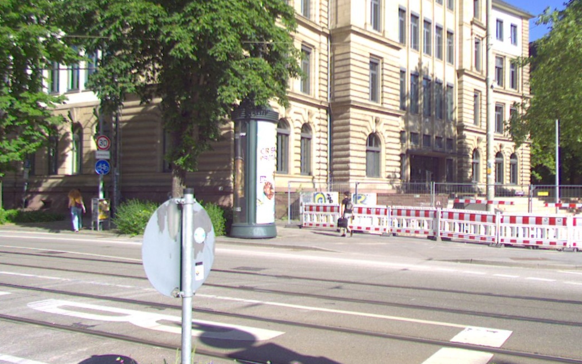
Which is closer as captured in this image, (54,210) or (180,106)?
(180,106)

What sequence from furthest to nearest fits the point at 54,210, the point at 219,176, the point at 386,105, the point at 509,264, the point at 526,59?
the point at 386,105 > the point at 54,210 > the point at 526,59 > the point at 219,176 > the point at 509,264

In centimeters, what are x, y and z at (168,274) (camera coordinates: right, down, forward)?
(-227, 169, 1059)

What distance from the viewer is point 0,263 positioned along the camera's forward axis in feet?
41.5

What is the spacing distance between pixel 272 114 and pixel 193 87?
2.84 metres

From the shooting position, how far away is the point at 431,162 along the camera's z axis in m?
45.8

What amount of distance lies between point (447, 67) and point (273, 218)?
95.5ft

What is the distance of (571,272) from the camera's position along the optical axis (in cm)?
1107

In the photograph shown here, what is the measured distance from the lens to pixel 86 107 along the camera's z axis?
108ft

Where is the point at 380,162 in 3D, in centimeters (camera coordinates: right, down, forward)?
(591, -127, 3593)

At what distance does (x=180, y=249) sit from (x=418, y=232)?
27.6ft

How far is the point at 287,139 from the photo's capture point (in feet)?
103

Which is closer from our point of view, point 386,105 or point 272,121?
point 272,121

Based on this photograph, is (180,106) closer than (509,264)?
No

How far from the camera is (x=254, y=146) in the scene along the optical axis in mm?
19101

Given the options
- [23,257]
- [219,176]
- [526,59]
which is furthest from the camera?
[526,59]

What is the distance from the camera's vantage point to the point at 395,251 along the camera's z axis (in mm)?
15953

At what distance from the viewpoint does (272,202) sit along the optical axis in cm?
1945

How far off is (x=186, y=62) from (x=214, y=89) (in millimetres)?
1317

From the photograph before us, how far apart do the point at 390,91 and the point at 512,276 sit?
1076 inches

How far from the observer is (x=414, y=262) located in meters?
13.1

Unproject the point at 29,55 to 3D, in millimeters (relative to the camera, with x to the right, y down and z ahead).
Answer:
(-11429, -5414, 25299)

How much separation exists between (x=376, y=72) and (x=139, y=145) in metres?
15.7
